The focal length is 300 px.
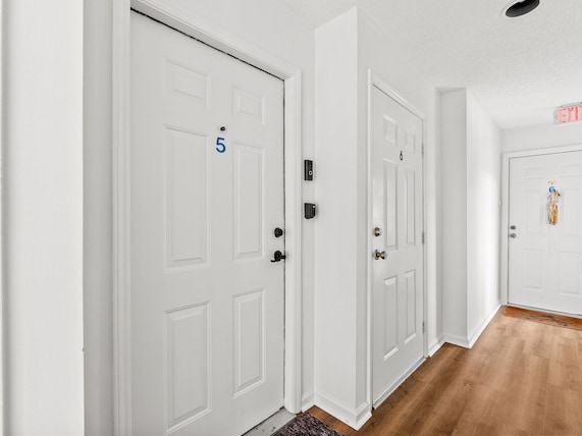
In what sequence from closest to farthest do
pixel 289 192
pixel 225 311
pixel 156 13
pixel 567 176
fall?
1. pixel 156 13
2. pixel 225 311
3. pixel 289 192
4. pixel 567 176

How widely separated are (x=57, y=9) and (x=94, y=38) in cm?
34

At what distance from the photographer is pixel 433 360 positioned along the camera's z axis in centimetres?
252

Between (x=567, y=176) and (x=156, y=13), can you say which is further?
(x=567, y=176)

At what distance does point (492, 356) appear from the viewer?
2.58 meters

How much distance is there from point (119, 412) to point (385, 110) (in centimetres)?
212

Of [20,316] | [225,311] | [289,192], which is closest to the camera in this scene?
[20,316]

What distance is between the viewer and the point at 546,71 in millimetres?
2435

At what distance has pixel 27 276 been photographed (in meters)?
0.67

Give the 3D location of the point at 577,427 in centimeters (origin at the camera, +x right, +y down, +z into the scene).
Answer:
(160, 117, 171)

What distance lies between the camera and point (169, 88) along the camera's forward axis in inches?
49.8

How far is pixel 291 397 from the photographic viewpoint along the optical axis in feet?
5.72

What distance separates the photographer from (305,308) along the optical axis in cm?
183

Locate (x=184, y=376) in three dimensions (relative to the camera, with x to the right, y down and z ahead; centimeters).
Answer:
(-47, 70, 132)

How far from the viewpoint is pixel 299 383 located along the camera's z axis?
1.76 meters

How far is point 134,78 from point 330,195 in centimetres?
115

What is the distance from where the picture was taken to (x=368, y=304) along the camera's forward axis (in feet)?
5.93

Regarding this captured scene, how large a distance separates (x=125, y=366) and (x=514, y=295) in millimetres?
4601

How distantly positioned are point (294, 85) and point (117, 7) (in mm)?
930

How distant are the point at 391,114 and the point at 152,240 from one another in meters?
1.74

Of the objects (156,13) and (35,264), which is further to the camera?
(156,13)

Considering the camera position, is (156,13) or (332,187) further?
(332,187)

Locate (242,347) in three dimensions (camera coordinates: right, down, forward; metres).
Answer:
(-0.25, 0.67, 1.55)
